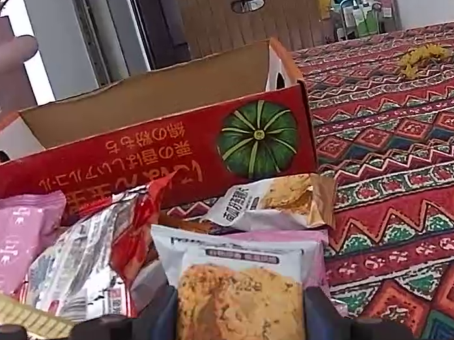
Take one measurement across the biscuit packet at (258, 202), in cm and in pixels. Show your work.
Physical span ≈ 7.4 cm
Edges: (214, 203), (333, 201)
Span in pixels = √((333 − 214)² + (203 − 201)²) = 119 px
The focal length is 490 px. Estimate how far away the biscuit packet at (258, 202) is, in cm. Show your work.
Depth = focal length × physical span / span in pixels = 490 × 7.4 / 119 = 30.5 cm
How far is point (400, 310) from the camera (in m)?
0.205
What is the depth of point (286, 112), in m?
0.330
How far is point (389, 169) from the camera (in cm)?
33.1
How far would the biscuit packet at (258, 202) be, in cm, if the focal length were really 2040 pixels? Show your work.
Depth = focal length × physical span / span in pixels = 2040 × 7.4 / 119 = 126.9 cm
